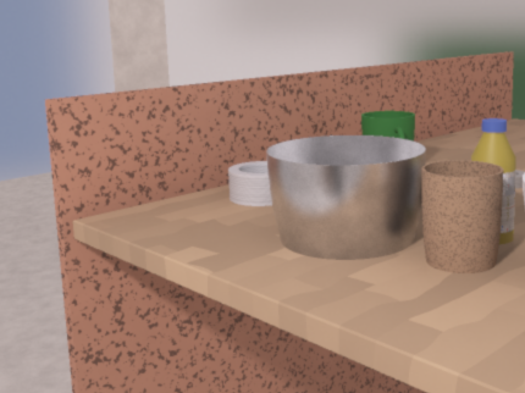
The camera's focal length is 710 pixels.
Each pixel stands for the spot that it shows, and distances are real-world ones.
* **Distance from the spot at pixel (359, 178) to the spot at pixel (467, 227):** 0.132 m
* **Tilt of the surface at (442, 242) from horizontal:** 86°
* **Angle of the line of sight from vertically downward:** 75°
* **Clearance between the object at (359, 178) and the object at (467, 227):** 0.017 m
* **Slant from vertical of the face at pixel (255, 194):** 0°
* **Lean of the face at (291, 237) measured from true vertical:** 12°
